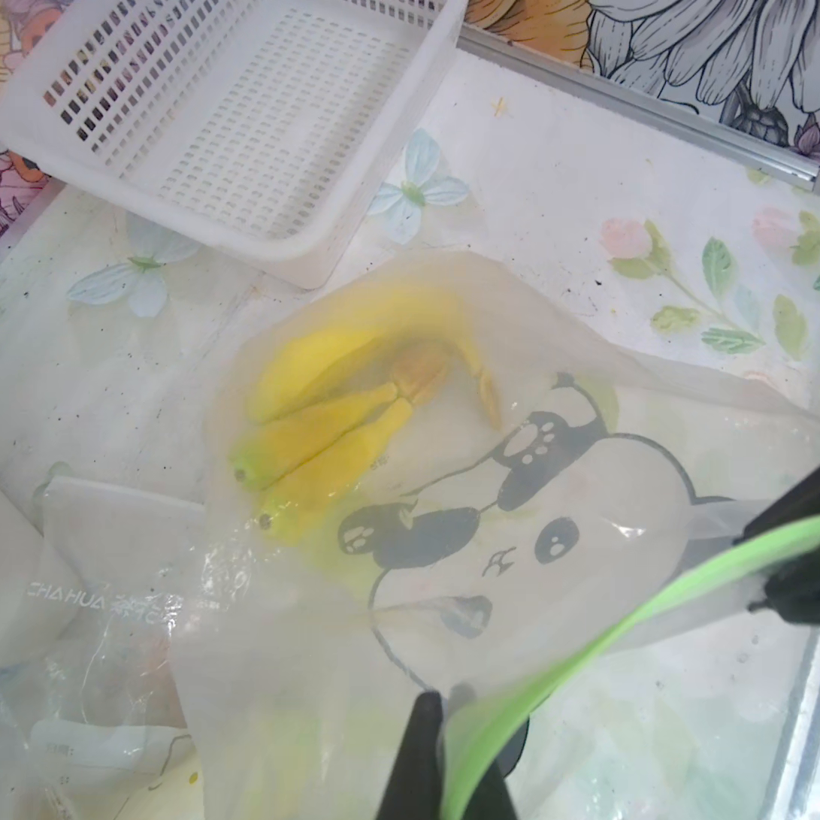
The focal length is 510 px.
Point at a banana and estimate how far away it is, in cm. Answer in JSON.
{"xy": [303, 434], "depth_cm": 37.4}
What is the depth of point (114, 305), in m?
0.431
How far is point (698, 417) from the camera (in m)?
0.395
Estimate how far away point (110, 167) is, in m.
0.432
